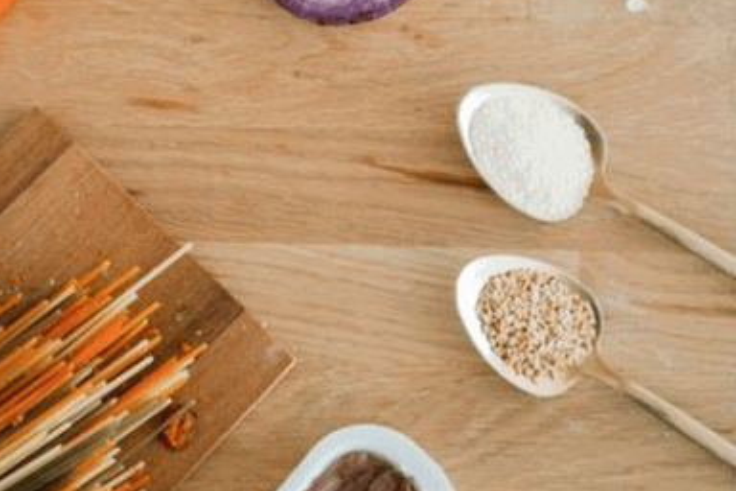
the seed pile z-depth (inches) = 29.4
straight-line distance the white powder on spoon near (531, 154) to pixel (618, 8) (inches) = 2.6
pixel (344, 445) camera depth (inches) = 28.6
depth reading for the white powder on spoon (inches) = 29.5
